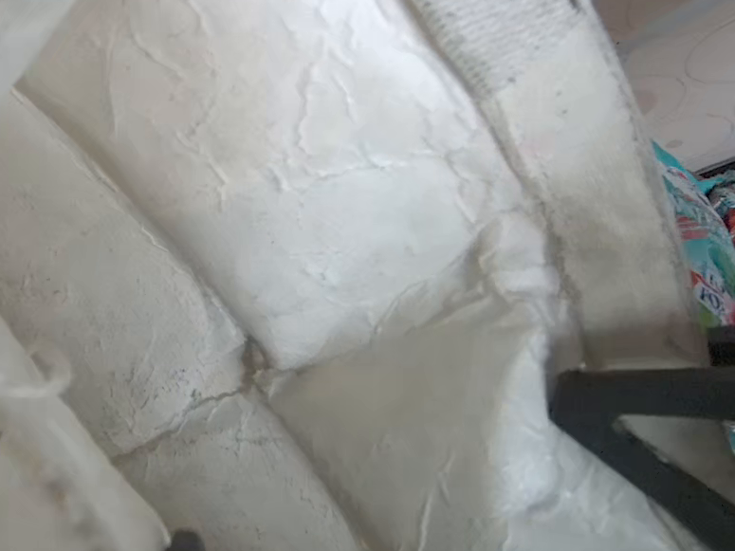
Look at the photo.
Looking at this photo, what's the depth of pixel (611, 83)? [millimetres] Approximately 172 mm.
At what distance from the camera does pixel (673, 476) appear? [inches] Approximately 8.4 in.
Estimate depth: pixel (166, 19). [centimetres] Approximately 12.2 cm.
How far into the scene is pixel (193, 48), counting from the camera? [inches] Approximately 5.1 in.
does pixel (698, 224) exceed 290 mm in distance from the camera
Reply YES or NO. YES.
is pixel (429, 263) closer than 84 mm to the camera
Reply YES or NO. NO.
